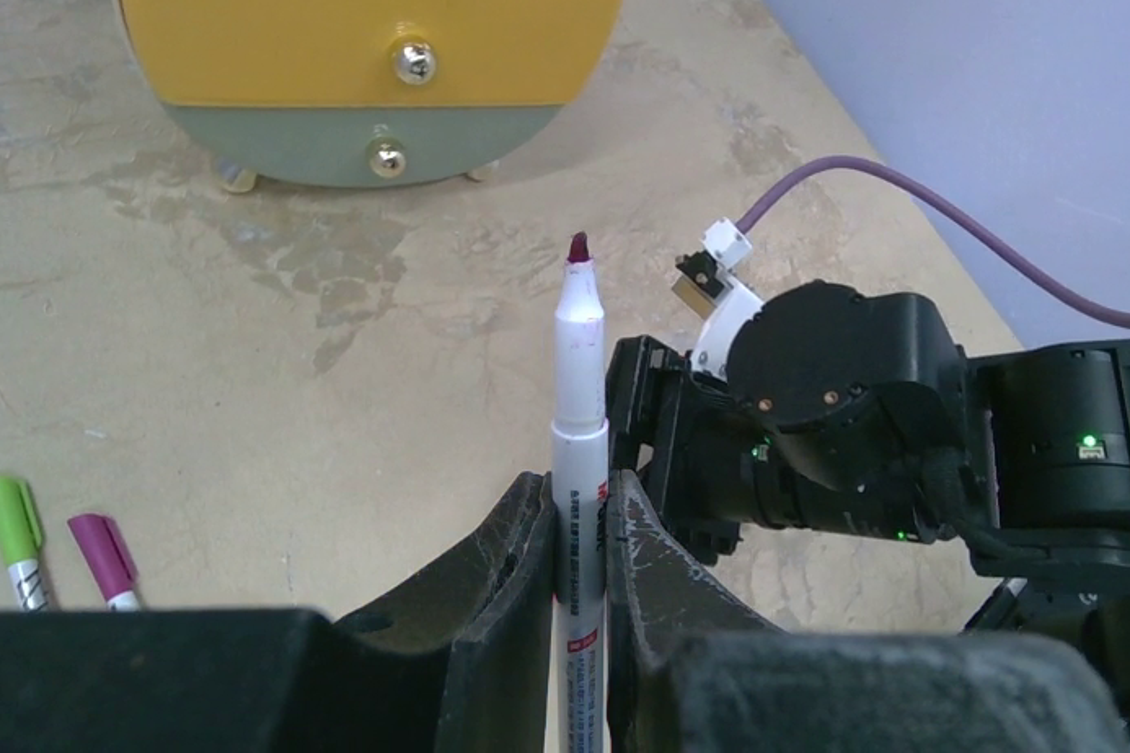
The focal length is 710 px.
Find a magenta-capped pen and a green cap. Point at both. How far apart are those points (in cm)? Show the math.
Magenta-capped pen: at (93, 528), depth ≈ 31.7 cm
Green cap: at (7, 496), depth ≈ 30.9 cm
Difference across the image ≈ 3.6 cm
Depth difference = 31.7 - 30.9 = 0.8 cm
Straight-line distance = √(difference across the image² + depth difference²) = √(3.6² + 0.8²) = 3.7 cm
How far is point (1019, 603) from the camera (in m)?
0.518
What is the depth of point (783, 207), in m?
0.612
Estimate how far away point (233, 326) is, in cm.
38.7
